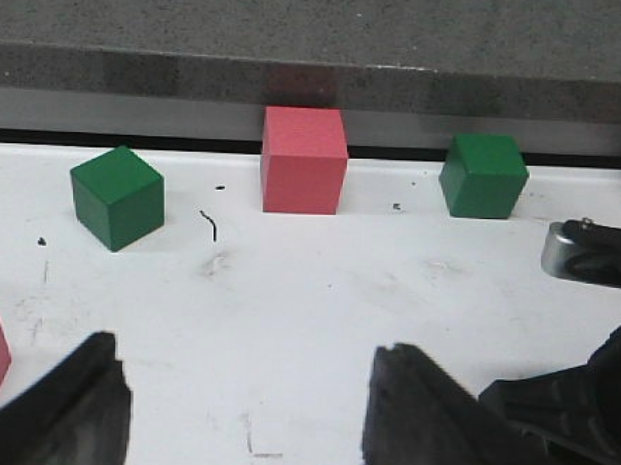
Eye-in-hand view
[INFO] lens-to-surface at x=10, y=160 distance: 0.545m.
[INFO] closer to camera (the surface at x=318, y=434 vs the surface at x=552, y=246): The surface at x=552, y=246.
[INFO] depth to the surface at x=243, y=374: 0.437m.
[INFO] camera range to the surface at x=108, y=319: 0.452m.
